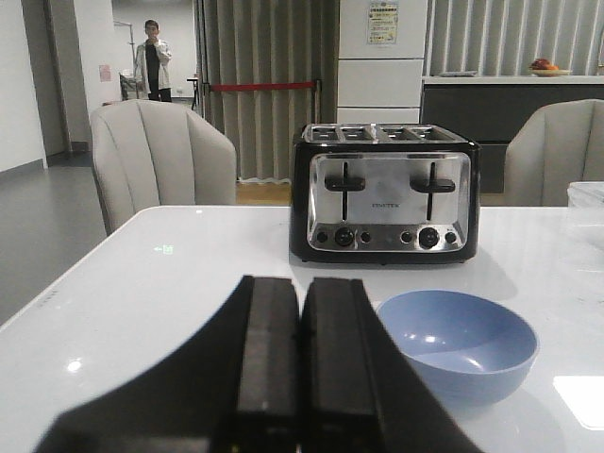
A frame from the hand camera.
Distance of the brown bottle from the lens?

There isn't a brown bottle in this view.

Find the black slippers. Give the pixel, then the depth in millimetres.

No black slippers in view, so I can't say.

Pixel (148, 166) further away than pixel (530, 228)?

yes

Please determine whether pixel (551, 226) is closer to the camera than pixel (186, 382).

no

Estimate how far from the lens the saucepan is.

I can't find the saucepan in this picture.

